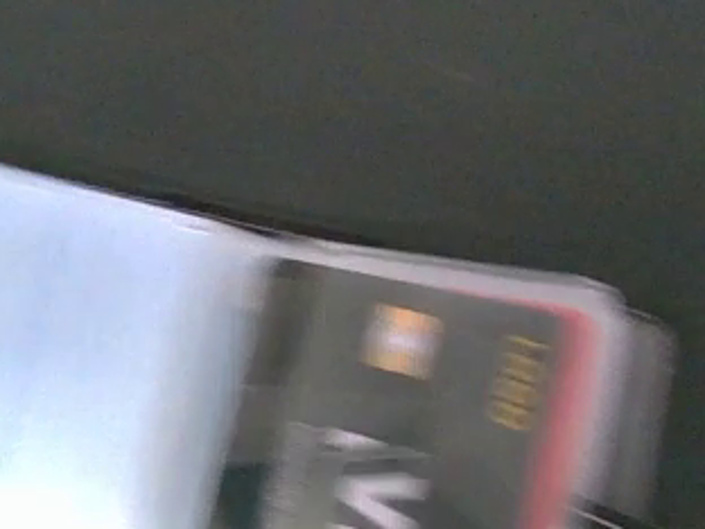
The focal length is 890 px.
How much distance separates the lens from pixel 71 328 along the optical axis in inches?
6.28

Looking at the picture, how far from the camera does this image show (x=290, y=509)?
147 millimetres

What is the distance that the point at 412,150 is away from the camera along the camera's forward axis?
6.90 inches

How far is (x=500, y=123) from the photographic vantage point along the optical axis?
0.176m

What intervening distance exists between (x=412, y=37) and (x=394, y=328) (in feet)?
0.204

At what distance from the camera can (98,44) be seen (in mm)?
183

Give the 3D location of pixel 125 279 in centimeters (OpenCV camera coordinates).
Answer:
(-4.2, 0.3, 16.2)

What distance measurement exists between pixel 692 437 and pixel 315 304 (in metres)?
0.072

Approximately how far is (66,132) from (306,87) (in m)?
0.049

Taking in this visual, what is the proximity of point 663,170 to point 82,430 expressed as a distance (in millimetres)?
118

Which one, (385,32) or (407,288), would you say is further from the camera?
(385,32)

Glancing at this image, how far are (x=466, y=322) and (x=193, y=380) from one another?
0.049 metres

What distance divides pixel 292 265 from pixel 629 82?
7.4 cm

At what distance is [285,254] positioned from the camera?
0.524 ft

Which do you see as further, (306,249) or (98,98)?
(98,98)

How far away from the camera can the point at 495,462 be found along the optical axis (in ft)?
0.478

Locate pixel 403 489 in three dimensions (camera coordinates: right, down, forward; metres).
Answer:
(0.008, 0.038, 0.146)

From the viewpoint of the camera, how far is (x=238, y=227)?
17.1 cm

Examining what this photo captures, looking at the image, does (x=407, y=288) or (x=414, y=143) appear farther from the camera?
(x=414, y=143)

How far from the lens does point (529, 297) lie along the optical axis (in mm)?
152

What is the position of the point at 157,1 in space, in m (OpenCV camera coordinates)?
(-0.040, -0.053, 0.185)
